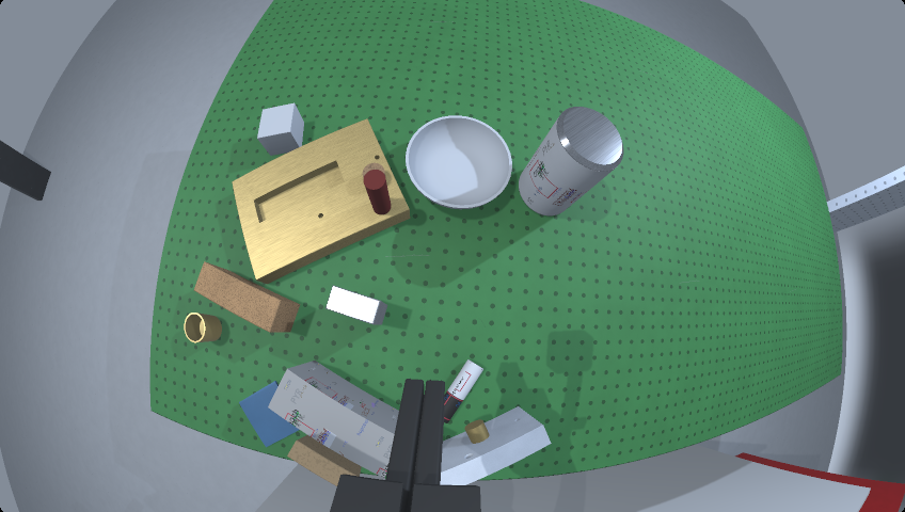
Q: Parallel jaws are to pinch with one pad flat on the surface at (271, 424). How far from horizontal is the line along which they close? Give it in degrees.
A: Approximately 90 deg.
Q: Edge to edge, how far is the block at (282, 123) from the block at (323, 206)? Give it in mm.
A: Approximately 14mm.
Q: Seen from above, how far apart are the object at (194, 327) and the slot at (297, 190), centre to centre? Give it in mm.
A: Approximately 182mm.
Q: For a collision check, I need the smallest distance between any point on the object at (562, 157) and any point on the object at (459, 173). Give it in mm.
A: Approximately 16mm.
